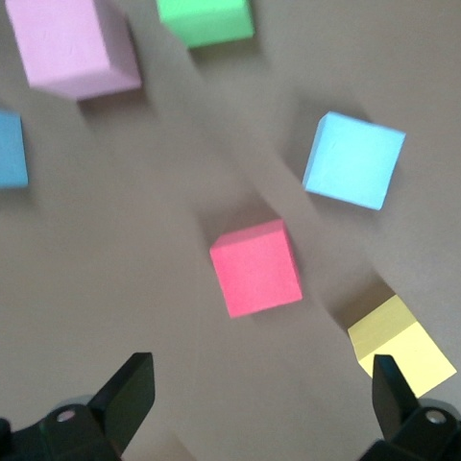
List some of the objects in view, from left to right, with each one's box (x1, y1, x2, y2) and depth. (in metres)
pink cube: [6, 0, 141, 100]; 0.266 m
green cube: [158, 0, 255, 48]; 0.275 m
pink cube: [210, 219, 303, 318]; 0.297 m
blue cube: [303, 111, 405, 209]; 0.279 m
yellow cube: [349, 295, 456, 398]; 0.319 m

